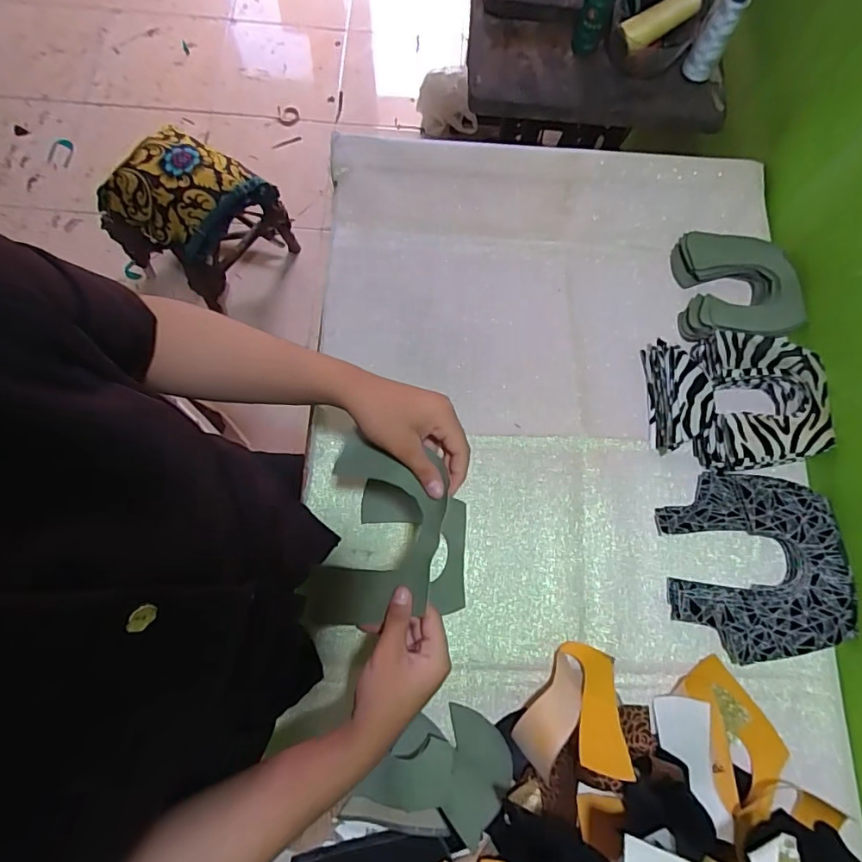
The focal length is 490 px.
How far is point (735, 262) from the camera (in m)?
0.623
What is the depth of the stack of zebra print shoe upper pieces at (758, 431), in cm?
58.8
